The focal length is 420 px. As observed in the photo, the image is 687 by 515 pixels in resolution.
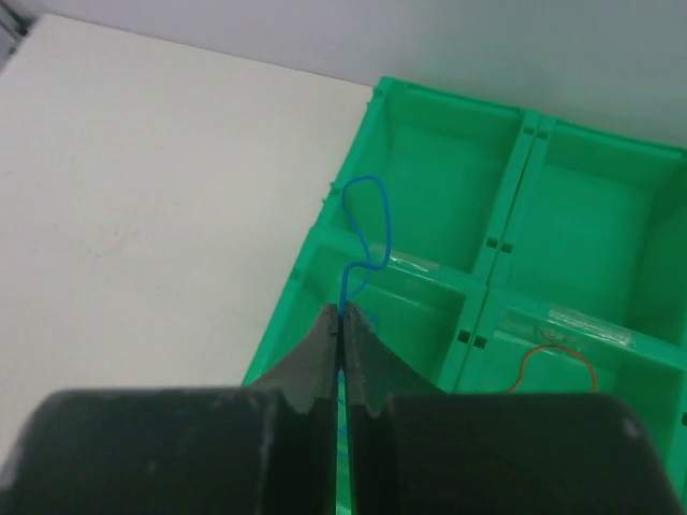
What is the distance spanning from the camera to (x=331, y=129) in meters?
0.41

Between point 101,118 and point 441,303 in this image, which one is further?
point 101,118

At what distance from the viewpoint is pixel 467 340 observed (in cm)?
25.3

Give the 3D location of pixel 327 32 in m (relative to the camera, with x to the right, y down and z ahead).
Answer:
(-0.015, -0.205, 0.369)

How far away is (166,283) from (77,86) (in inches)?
11.00

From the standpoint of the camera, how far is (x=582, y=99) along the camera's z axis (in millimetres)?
328

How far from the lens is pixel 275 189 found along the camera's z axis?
393mm

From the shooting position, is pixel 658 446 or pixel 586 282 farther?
pixel 586 282

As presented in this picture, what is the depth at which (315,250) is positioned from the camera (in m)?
0.28

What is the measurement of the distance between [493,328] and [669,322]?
0.366 feet

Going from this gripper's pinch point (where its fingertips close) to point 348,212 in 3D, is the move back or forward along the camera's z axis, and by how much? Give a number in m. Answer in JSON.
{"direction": "forward", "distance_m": 0.161}

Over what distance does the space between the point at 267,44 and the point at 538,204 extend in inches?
11.84

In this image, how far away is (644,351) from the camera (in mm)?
232

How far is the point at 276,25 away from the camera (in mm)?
386

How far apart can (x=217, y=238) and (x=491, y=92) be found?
274 millimetres

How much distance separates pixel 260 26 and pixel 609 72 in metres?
0.30

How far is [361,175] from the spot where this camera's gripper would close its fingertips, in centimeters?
18.6

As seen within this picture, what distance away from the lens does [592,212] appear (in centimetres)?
34.2

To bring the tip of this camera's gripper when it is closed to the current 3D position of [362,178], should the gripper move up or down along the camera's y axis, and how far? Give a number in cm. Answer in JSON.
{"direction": "up", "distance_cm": 8.1}

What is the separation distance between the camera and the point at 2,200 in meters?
0.43

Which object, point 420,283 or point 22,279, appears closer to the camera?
point 420,283

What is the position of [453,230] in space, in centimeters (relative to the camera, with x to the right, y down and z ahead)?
(9.1, -2.8, 35.0)

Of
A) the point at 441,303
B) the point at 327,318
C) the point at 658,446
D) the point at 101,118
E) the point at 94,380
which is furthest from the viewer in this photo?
the point at 101,118

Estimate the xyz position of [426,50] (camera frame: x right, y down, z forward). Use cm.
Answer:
(6.8, -17.6, 34.5)

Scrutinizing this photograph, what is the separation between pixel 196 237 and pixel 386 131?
0.645 ft

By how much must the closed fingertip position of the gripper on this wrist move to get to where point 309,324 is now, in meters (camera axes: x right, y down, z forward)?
(-0.025, 0.029, 0.168)

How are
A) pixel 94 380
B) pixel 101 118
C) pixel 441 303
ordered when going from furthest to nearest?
pixel 101 118, pixel 94 380, pixel 441 303
